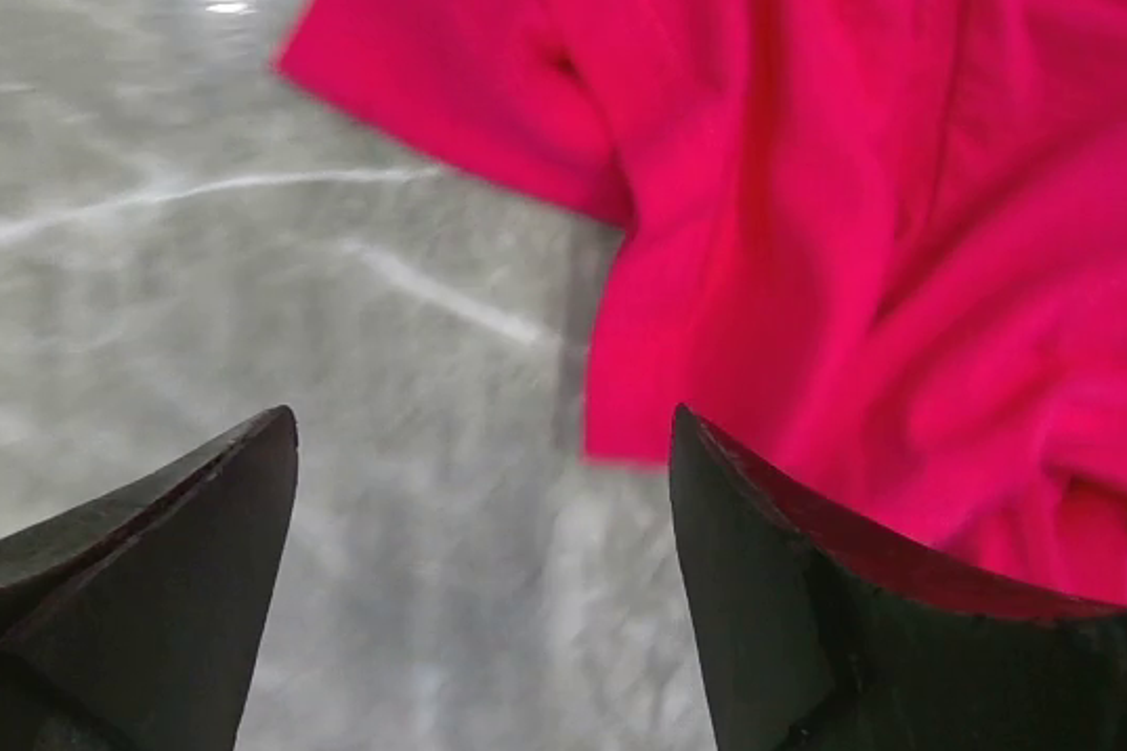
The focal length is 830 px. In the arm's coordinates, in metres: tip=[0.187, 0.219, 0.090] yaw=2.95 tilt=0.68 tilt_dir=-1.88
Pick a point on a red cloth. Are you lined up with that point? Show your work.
Red cloth: pixel (848, 63)
Spot straight below the gripper: (463, 339)
Gap right in the picture ≈ 0.095 m
Gap up in the picture ≈ 0.071 m
Picture right, in the arm's axes = (cos(yaw), sin(yaw)) = (cos(2.95), sin(2.95)) = (-0.982, 0.190)
Picture up, in the arm's axes = (-sin(yaw), cos(yaw)) = (-0.190, -0.982)
Move = gap right × picture right + gap up × picture up = 0.095 × (-0.982, 0.190) + 0.071 × (-0.190, -0.982) = (-0.107, -0.052) m
New position = tip + move = (0.187, 0.219) + (-0.107, -0.052) = (0.080, 0.167) m
Length of the move = √((-0.107)² + (-0.052)²) = 0.119 m
Lined up (within 0.02 m)? 0.119 ≥ 0.02, so no
